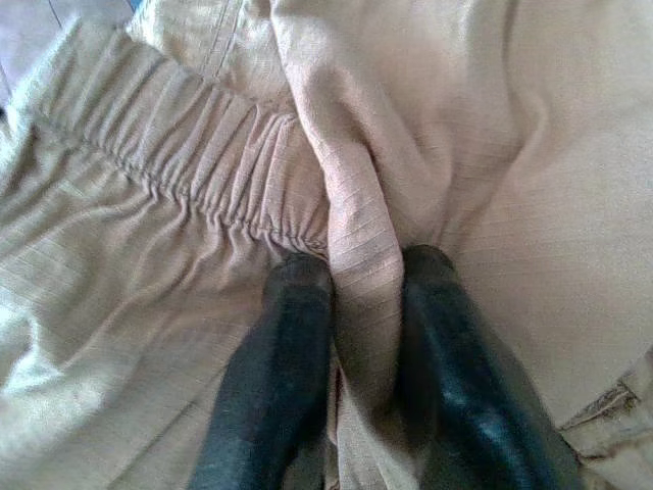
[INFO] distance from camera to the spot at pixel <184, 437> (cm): 8.4
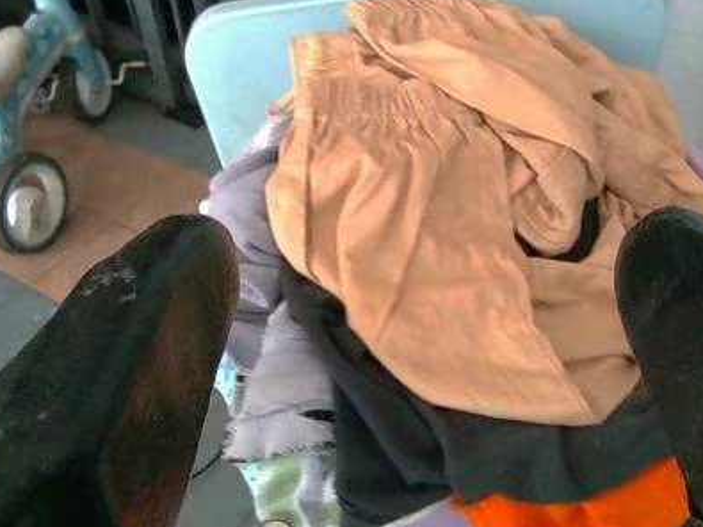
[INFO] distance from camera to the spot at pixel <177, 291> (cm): 7.9
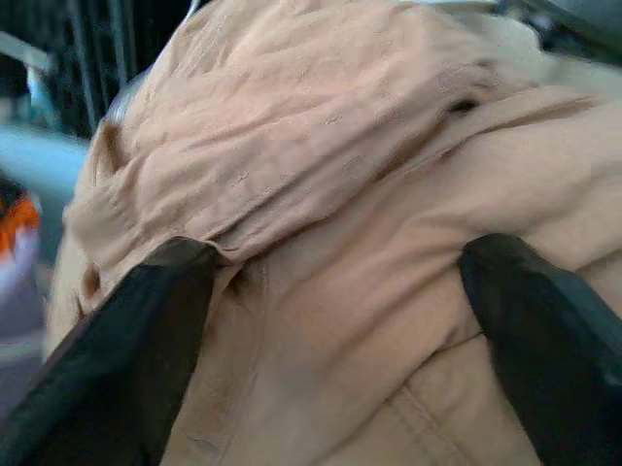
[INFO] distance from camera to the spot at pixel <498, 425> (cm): 8.4
